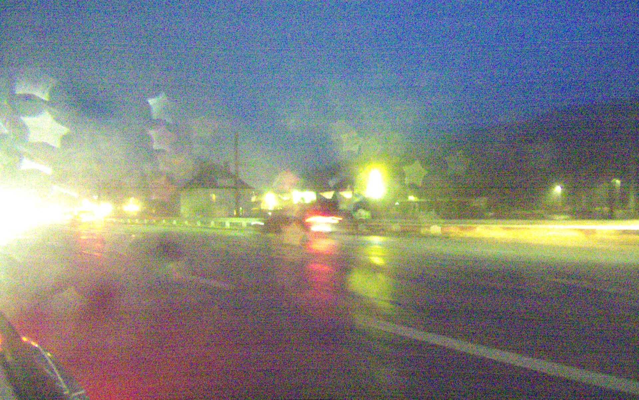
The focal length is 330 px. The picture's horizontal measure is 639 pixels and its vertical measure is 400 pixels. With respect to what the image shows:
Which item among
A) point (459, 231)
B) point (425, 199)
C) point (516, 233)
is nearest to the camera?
point (516, 233)

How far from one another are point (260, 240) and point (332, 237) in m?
3.50

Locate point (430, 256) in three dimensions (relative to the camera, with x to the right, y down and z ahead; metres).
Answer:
(3.29, 1.57, 9.43)

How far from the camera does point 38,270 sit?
8.12 m

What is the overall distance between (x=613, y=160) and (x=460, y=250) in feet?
99.9

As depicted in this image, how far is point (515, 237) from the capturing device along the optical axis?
1334 centimetres

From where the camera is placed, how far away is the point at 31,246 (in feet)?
44.4

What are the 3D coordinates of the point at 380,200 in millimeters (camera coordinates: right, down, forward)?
(10945, 313, 54952)

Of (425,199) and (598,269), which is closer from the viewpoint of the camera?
(598,269)

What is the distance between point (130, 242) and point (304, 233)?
7.80 meters

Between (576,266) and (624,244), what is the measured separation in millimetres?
6103

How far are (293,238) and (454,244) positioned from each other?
23.9ft

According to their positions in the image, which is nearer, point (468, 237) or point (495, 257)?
point (495, 257)

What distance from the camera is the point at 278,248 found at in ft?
39.3

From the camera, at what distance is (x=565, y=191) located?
7411cm

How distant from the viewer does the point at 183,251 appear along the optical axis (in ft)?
37.5

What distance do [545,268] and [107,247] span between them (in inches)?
572

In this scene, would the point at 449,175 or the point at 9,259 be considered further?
the point at 449,175

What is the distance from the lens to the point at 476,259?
28.4 feet

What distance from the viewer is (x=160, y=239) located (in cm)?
1662

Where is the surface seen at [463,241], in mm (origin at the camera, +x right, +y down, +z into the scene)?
(5682, 1582, 12667)

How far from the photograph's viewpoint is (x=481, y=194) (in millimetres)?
50965

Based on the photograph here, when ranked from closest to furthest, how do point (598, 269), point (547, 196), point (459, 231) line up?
point (598, 269), point (459, 231), point (547, 196)
